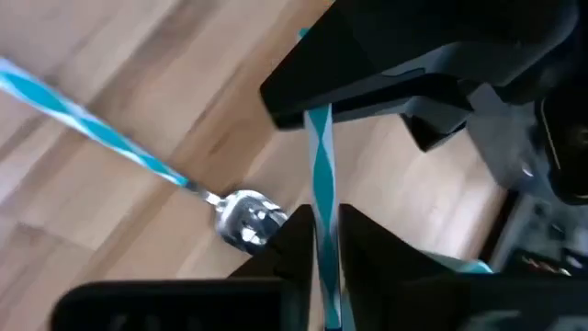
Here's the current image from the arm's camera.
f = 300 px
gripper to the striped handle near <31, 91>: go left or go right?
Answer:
left
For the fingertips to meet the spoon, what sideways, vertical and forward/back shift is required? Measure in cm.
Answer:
left 4.0 cm, down 3.8 cm, forward 6.5 cm
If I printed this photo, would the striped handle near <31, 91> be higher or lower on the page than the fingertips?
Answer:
higher
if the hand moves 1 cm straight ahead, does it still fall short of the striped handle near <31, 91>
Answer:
yes
